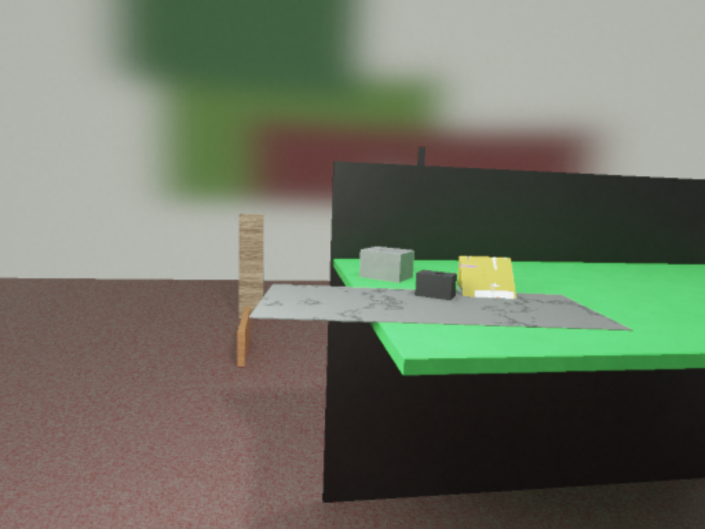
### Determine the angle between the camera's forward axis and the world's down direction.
80 degrees

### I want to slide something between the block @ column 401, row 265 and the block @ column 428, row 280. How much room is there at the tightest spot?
11 cm

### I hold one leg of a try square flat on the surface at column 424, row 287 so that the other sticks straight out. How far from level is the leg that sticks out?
0 degrees

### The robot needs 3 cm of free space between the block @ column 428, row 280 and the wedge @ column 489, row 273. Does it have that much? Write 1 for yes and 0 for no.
0

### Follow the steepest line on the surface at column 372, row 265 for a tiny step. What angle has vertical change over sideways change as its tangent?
90 degrees

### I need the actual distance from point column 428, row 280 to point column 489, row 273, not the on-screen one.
16 cm

